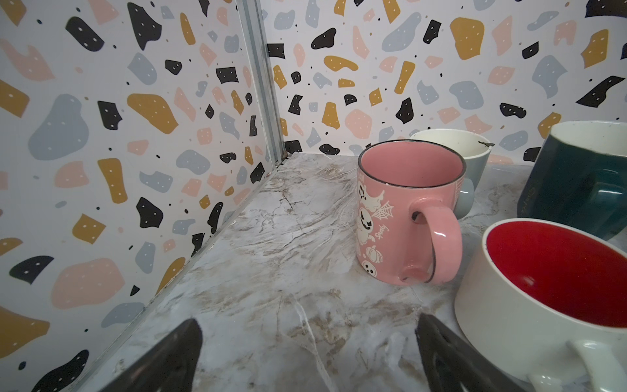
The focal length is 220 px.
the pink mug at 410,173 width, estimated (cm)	8
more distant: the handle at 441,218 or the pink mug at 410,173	pink mug
